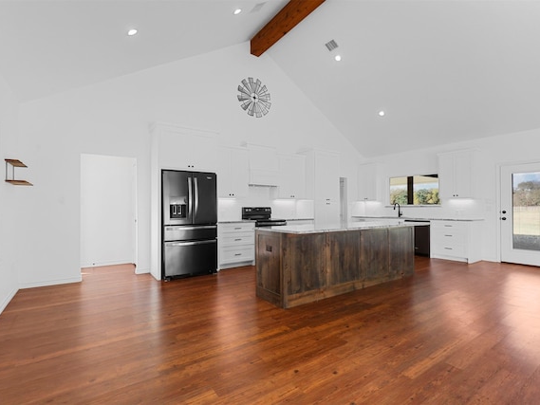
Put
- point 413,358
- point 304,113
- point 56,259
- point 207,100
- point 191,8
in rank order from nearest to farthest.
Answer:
1. point 413,358
2. point 191,8
3. point 56,259
4. point 207,100
5. point 304,113

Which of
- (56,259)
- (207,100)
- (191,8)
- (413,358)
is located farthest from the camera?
(207,100)

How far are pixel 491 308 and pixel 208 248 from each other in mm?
3994

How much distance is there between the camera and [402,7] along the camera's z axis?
4.53 m

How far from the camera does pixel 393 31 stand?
5002mm

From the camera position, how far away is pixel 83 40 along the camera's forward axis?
10.8 ft

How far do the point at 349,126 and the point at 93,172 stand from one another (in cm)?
604

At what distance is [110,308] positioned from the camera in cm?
347

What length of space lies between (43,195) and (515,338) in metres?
6.00

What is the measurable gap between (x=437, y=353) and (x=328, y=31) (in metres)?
5.40

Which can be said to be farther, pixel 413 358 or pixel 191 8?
pixel 191 8

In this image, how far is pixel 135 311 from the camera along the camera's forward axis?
11.1 feet

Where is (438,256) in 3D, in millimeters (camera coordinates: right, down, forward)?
(3712, 1188, 6643)

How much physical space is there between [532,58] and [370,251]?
12.4ft

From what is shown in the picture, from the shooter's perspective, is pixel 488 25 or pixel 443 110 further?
pixel 443 110

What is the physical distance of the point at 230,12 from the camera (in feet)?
14.7

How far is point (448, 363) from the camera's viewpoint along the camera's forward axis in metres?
2.23

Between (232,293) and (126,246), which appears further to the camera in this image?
(126,246)

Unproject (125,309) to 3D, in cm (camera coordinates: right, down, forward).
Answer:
(-165, 123, 344)

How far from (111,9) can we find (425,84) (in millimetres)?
5274

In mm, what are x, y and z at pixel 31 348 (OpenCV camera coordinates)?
(-1984, 1217, 2500)

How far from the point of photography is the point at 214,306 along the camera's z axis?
3.52 m

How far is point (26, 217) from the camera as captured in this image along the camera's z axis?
4370mm
